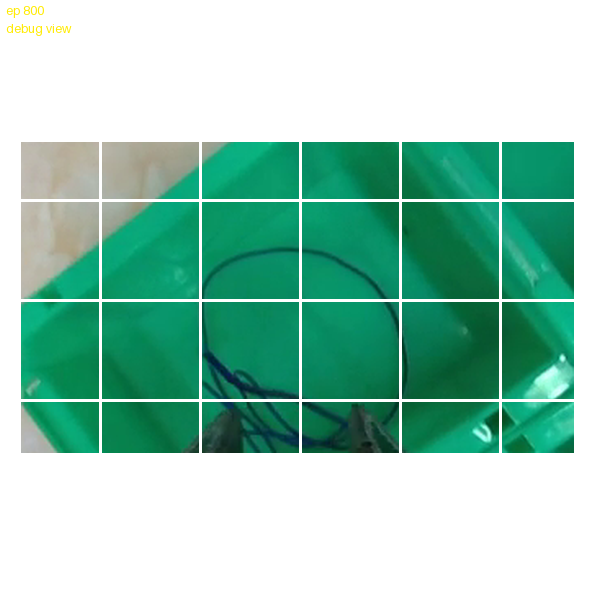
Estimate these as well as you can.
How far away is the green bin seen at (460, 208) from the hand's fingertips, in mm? about 80 mm
